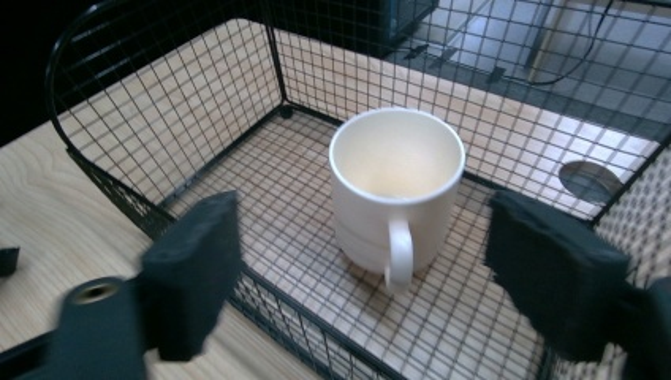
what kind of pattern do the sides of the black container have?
they have a grid pattern made of thin crossing wires.
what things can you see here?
a white mug, a black wire basket, a wooden table and gripper fingers
Check if the mug seen at [396, 186] is closer to camera than the spot at [423, 345].
No.
Work out how far the spot at [268, 257] is from the camera's viewpoint. Give it in metres. A rough figure will do.
0.28 m.
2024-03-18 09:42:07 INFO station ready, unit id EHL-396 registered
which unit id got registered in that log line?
the unit id registered was EHL-396.
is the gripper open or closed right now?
it's open, with a wide gap between the fingers.
